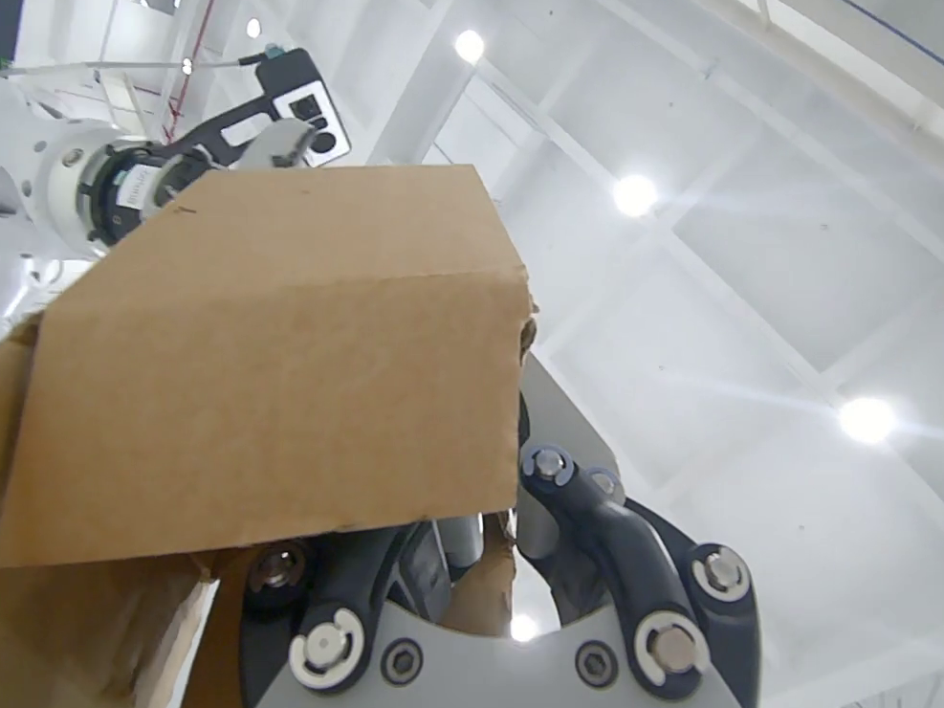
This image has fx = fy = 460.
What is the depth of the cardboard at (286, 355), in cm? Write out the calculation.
Physical size ≈ 7.2 cm
Endpoints: (32, 378), (521, 334)
Apparent size = √((521 − 32)² + (378 − 334)²) = 491 px
Distance from the camera = focal length × physical size / apparent size = 460 × 7.2 / 491 = 6.7 cm
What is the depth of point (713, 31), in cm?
435.5
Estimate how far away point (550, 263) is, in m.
5.725
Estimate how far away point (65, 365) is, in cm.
6.3
